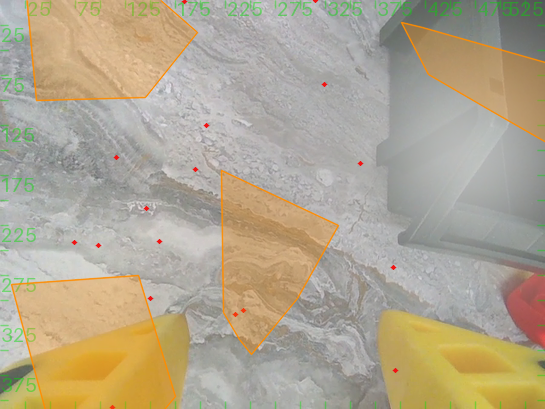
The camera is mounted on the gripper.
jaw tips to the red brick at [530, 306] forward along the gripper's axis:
0.084 m
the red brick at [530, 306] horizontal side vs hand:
right
